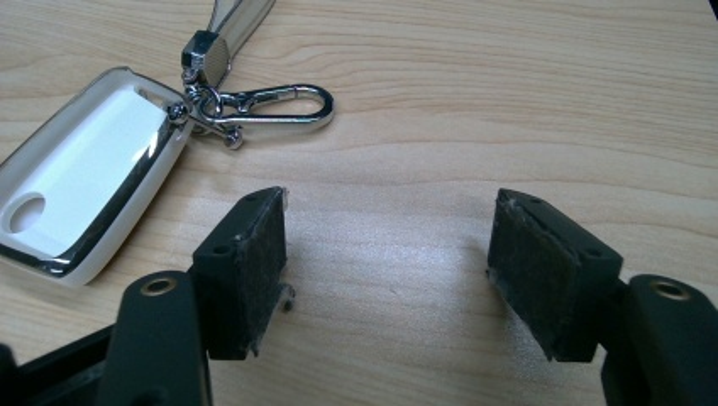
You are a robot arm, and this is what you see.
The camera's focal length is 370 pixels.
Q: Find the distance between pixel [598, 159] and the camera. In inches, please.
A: That's 5.0 in.
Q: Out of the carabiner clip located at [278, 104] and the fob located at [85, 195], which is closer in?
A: Looks like the fob.
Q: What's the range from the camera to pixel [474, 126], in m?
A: 0.133 m, roughly.
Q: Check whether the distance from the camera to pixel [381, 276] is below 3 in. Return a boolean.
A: False
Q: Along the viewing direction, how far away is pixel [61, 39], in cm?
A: 15.4 cm or so.
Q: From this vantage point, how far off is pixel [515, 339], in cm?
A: Estimated at 9.8 cm.
